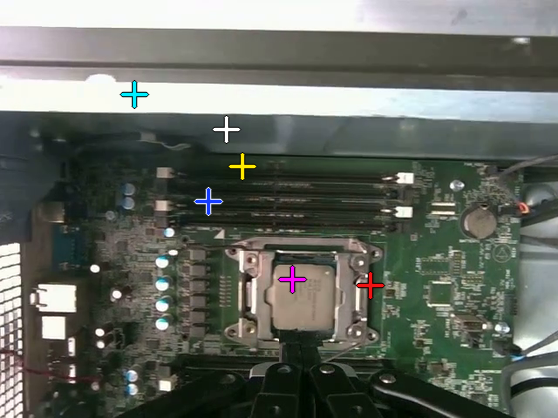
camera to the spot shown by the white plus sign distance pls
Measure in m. Around 0.177 meters
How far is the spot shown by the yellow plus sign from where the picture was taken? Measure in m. Around 0.230 meters
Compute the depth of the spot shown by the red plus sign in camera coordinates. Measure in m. Around 0.233 meters
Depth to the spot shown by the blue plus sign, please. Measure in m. Around 0.230 meters
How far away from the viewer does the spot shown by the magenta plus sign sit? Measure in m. Around 0.224 meters
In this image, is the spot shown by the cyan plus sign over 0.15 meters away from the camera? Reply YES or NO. NO
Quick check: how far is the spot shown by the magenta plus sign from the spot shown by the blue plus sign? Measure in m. Around 0.075 meters
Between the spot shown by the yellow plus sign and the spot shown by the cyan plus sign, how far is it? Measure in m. Around 0.151 meters
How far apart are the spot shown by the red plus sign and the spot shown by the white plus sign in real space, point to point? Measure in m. Around 0.140 meters
